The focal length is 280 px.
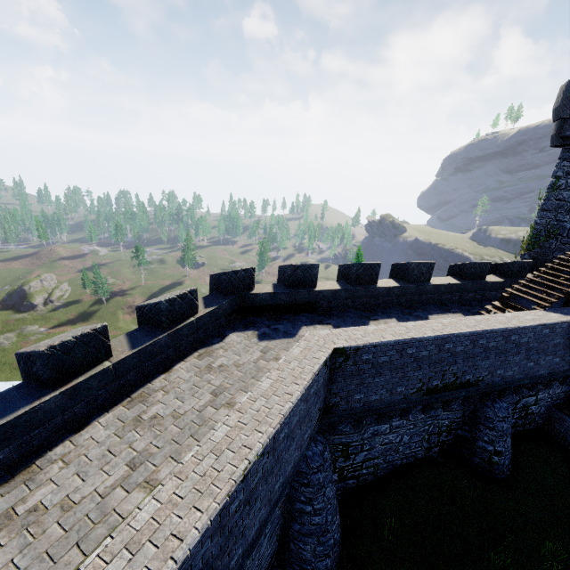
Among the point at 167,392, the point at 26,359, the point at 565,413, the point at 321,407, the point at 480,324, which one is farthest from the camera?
the point at 565,413

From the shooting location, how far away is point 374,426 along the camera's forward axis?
10.6 metres

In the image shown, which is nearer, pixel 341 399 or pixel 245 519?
pixel 245 519

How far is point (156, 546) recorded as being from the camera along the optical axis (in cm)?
355

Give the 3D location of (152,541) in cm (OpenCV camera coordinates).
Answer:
(-167, 323, 359)

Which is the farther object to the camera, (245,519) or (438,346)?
(438,346)

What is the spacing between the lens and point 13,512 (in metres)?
4.66

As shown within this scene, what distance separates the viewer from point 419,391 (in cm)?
982

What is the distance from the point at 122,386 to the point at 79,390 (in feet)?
3.48

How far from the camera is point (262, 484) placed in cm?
536

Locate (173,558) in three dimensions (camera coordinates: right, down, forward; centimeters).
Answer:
(-135, 331, 345)

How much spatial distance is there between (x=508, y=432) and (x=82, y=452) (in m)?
14.9

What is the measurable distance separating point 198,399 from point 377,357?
5.22 metres

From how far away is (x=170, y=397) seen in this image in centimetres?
716

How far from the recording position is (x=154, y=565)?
11.1 feet

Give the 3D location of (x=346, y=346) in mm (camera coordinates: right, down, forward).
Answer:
(1763, 1738, 8117)

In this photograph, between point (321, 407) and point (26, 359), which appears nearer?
point (26, 359)

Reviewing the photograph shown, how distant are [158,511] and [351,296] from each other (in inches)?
396

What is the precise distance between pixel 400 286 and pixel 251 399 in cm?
957

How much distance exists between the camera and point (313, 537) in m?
9.26

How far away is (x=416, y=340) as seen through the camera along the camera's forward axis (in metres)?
8.82

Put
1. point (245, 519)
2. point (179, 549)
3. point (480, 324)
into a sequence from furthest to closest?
point (480, 324) → point (245, 519) → point (179, 549)

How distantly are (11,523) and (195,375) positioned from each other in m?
4.14
